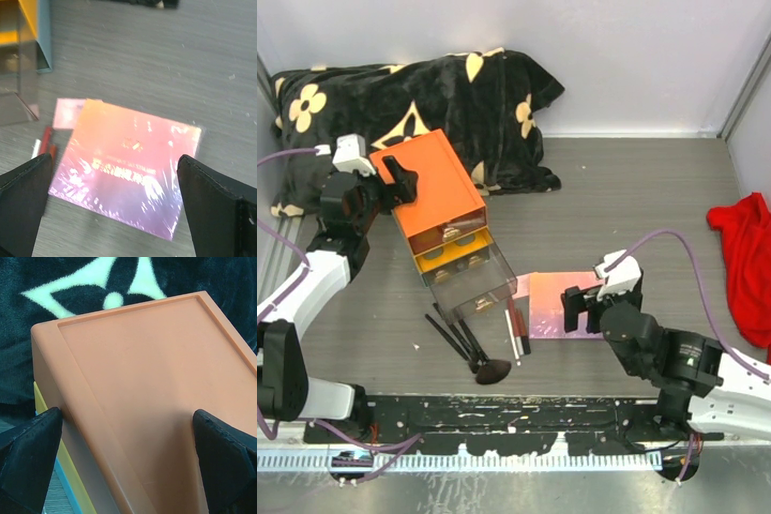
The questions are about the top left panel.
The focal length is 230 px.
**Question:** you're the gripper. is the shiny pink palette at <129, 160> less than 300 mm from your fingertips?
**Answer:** Yes

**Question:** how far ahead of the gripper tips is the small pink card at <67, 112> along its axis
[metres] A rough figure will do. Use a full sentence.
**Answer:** The gripper's remaining advance to be level with the small pink card at <67, 112> is 0.17 m.

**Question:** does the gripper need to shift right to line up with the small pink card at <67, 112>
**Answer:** No

